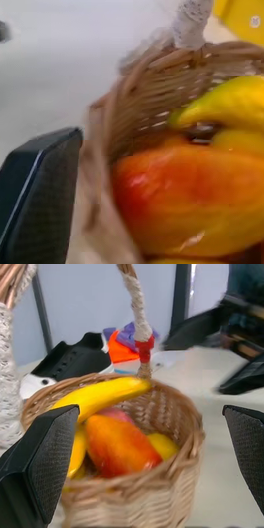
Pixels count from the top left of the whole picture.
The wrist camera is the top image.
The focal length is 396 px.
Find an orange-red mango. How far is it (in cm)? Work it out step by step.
Pixel: (203, 195)
Edge pixels: (209, 259), (214, 146)
Span in the image = √((214 − 209)² + (259 − 146)²) = 113 px
Real span ≈ 5.5 cm
Depth = focal length × real span ÷ span in the image = 396 × 5.5 ÷ 113 = 19.3 cm
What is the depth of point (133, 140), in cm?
22.8
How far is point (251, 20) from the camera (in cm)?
44.9
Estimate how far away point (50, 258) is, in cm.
7.4
